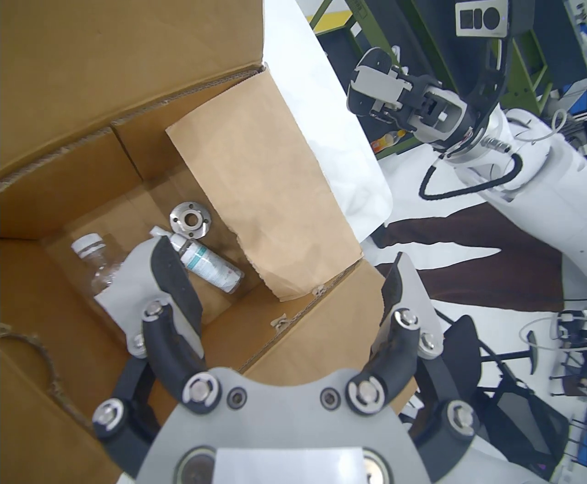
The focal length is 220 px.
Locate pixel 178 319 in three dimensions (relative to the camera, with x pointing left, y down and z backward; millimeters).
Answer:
(40, 28, -81)

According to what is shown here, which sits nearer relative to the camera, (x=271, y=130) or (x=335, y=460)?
(x=335, y=460)

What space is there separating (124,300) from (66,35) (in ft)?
0.549

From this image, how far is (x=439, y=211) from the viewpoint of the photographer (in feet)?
5.034

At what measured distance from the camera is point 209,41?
17.1 centimetres

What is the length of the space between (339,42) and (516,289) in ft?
4.191

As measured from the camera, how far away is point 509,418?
34.92 inches

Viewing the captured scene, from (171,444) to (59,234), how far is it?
0.347 m

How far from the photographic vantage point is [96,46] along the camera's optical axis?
0.416ft

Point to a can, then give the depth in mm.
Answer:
(209, 262), 303 mm

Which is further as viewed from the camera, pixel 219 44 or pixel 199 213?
pixel 199 213

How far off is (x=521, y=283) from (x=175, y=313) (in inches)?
33.78

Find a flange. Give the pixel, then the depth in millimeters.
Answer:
(190, 221), 324 millimeters

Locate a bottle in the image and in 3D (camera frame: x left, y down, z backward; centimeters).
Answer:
(98, 265), at (24.9, 2.8, -27.9)

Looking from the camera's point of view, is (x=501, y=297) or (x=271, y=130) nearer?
(x=271, y=130)

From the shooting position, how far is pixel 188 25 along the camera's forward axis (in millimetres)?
154

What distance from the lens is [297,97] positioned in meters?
0.415

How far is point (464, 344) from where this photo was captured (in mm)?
1013

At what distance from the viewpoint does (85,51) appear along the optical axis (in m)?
0.125

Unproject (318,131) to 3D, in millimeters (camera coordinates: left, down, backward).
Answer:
(-64, -225, -432)
